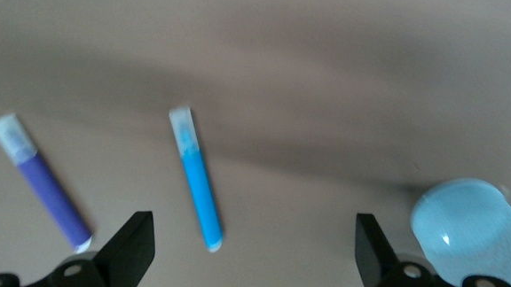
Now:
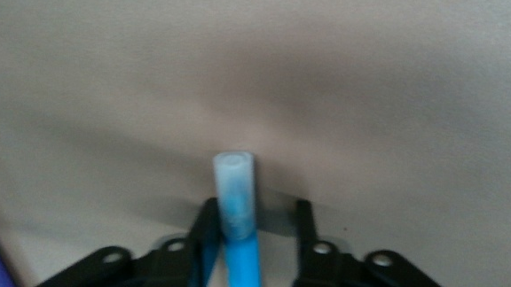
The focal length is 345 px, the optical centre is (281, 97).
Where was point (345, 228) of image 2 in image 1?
[256, 150]
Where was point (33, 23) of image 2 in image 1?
[60, 45]
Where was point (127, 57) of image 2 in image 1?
[115, 60]
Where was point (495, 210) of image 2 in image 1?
[342, 133]
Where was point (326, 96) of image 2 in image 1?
[231, 74]
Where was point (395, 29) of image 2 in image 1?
[263, 34]
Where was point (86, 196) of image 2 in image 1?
[101, 142]
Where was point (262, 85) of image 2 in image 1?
[193, 70]
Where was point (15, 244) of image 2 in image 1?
[63, 174]
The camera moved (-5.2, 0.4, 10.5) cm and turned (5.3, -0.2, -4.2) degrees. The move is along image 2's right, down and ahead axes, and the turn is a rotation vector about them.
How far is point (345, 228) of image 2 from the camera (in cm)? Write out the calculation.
Same point in image 1: (256, 150)
Lens distortion: small
Without the rotation = (256, 150) rotated by (-5.3, 0.2, 4.2) degrees = (252, 181)
Parallax in x = 252 - 345 = -93 px
Pixels from centre = 252 - 281 = -29 px
Depth = (focal length * move right - pixels from centre * move ahead) / parallax = (345 * (-5.2) - (-29) * 10.5) / (-93) = (-1794 - (-304.5)) / (-93) = -1489.5 / (-93) = 16.0 cm
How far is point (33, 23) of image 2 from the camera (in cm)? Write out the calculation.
Same point in image 1: (60, 45)
Lens distortion: small
Without the rotation = (60, 45) rotated by (-5.3, 0.2, 4.2) degrees = (67, 62)
Parallax in y = 62 - 23 = 39 px
Pixels from centre = 62 - 97 = -35 px
Depth = (focal length * move down - pixels from centre * move ahead) / parallax = (345 * 0.4 - (-35) * 10.5) / 39 = (138 - (-367.5)) / 39 = 505.5 / 39 = 13.0 cm
